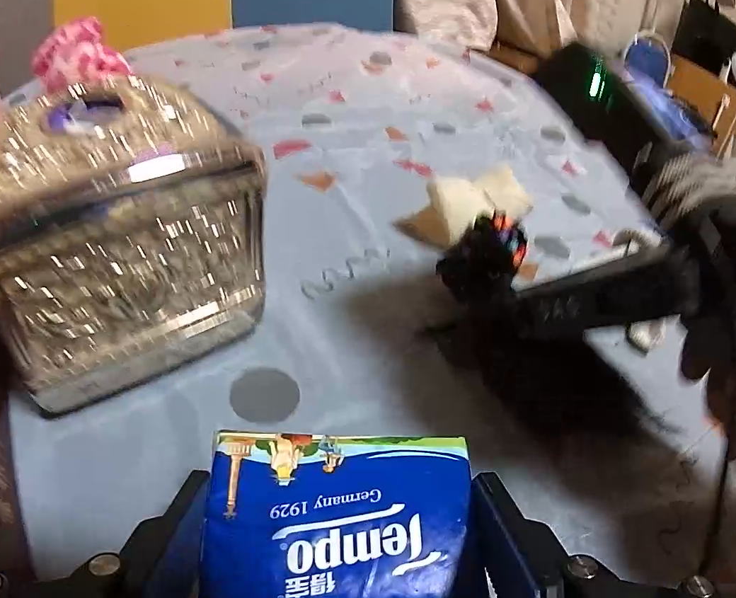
I'd like the distance from the camera to the spot at (24, 473).
Options: 0.129 m | 0.091 m
Answer: 0.129 m
Identify the one closer to the camera: the blue Tempo tissue pack near (338, 547) or the spot at (93, 267).
Options: the blue Tempo tissue pack near (338, 547) | the spot at (93, 267)
Answer: the blue Tempo tissue pack near (338, 547)
Along the viewing direction, how far away is the spot at (215, 54)?
Options: 0.607 m | 0.200 m | 1.056 m | 0.348 m
Answer: 0.607 m
Compared with the spot at (342, 554), is the spot at (453, 302) closer to the camera?
Options: No | Yes
Answer: No
From the camera's point of view, is the spot at (93, 272) or the spot at (66, 50) farther away?
Options: the spot at (66, 50) | the spot at (93, 272)
Answer: the spot at (66, 50)
